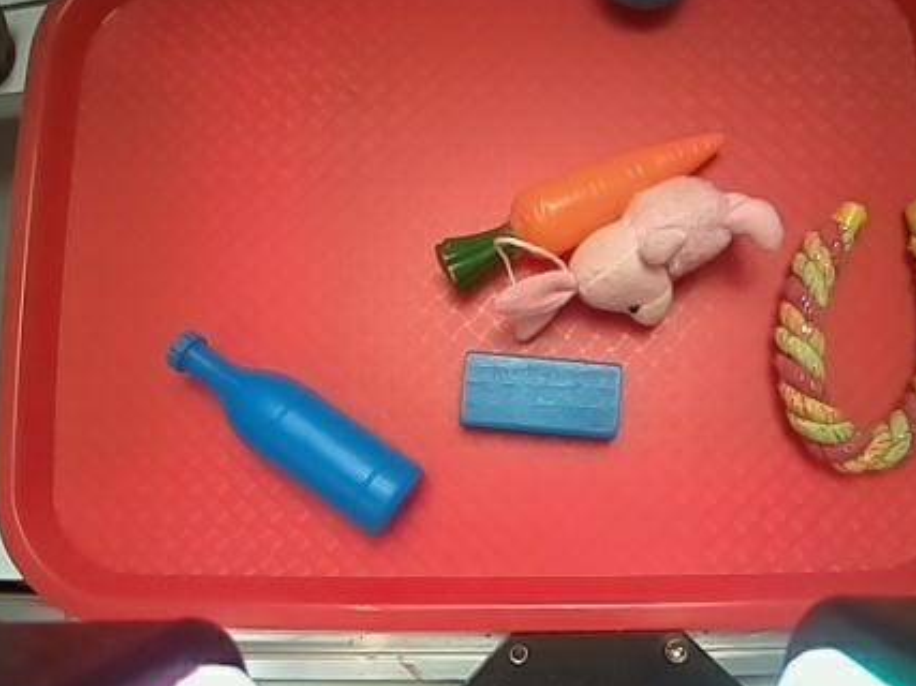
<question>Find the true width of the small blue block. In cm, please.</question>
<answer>3.3 centimeters.</answer>
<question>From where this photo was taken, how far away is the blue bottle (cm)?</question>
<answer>29.7 centimeters.</answer>
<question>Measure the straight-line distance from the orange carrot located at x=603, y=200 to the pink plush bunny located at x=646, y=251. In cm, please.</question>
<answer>3.3 centimeters.</answer>
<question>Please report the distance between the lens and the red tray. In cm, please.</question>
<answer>33.2 centimeters.</answer>
